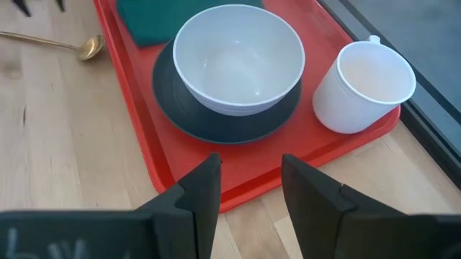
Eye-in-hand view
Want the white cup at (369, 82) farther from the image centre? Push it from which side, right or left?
left
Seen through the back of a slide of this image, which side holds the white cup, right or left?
left
